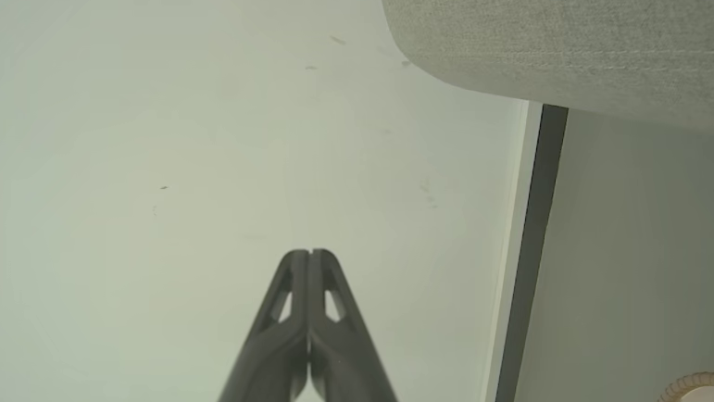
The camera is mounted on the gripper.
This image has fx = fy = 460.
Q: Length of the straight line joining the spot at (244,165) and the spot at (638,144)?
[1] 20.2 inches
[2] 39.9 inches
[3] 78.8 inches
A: 1
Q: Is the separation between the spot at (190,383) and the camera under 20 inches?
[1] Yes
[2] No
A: 2
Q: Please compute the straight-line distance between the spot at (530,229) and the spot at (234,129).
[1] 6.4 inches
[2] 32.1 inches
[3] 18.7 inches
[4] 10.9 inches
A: 3
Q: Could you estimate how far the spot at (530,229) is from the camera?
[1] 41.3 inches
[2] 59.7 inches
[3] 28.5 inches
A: 3
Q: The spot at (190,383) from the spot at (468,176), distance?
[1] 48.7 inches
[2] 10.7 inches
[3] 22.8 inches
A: 3
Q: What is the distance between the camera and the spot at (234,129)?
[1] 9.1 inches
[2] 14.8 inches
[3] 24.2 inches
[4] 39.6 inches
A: 3
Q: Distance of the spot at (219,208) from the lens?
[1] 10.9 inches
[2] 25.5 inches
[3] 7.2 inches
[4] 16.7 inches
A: 2
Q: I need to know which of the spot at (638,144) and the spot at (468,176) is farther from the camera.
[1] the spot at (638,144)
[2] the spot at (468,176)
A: 2
